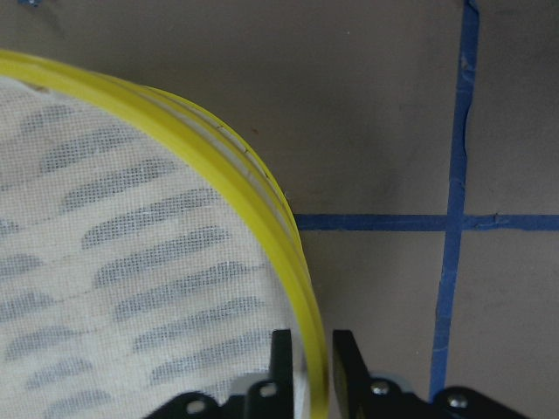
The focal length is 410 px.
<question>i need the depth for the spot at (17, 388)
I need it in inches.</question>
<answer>about 6.8 inches</answer>
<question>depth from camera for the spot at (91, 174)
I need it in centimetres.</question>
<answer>about 15.3 centimetres</answer>
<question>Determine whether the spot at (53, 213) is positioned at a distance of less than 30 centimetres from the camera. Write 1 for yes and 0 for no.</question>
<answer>1</answer>
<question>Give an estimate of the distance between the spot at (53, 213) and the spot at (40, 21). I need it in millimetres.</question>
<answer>about 126 millimetres</answer>
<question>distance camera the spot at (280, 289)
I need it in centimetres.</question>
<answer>about 16.1 centimetres</answer>
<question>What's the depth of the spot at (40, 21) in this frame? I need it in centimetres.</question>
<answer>about 21.7 centimetres</answer>
